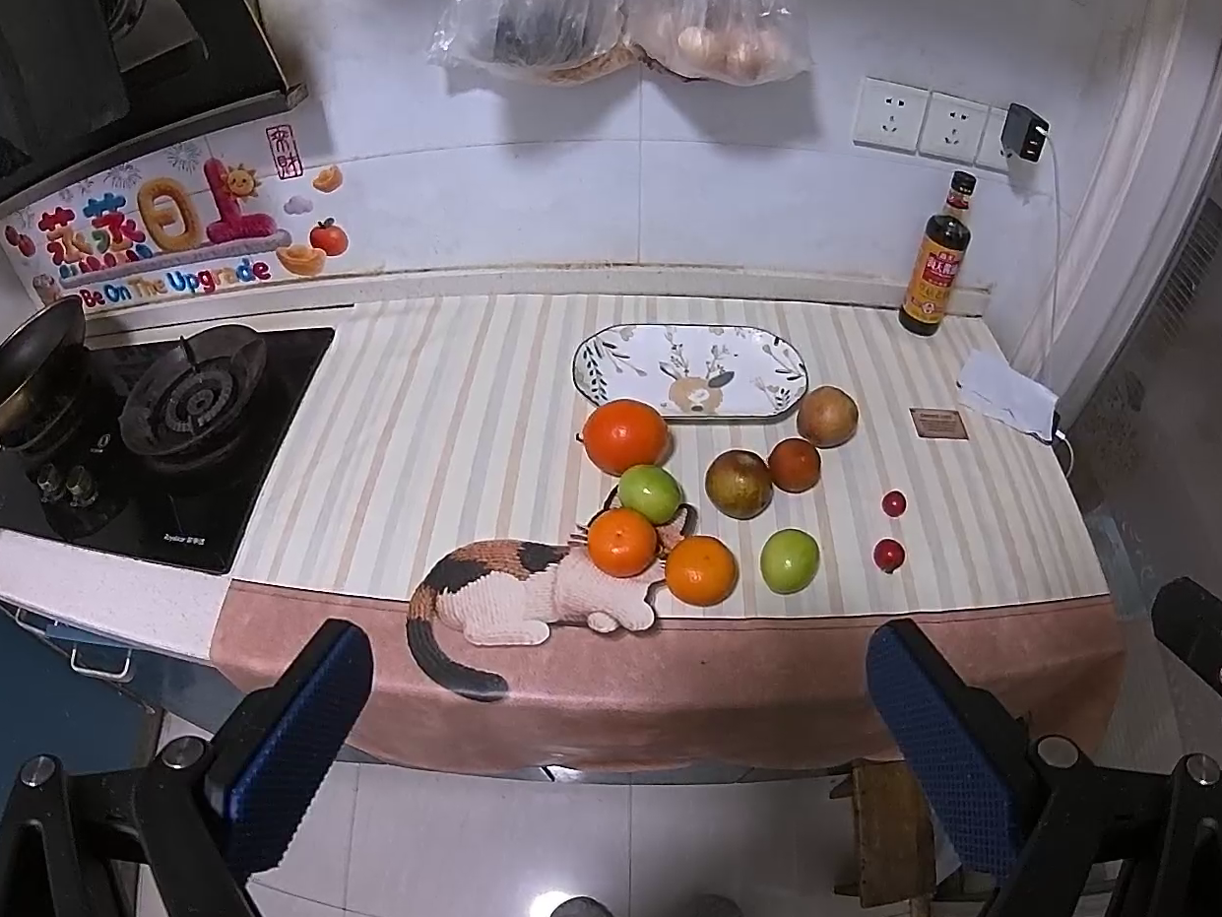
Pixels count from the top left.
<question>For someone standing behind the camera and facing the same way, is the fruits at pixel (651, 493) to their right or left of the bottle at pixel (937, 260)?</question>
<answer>left</answer>
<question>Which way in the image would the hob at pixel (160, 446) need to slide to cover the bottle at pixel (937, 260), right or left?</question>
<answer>right</answer>
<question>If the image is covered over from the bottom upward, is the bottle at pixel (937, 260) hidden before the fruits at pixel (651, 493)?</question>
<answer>no</answer>
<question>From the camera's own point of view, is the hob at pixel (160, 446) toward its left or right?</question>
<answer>left</answer>
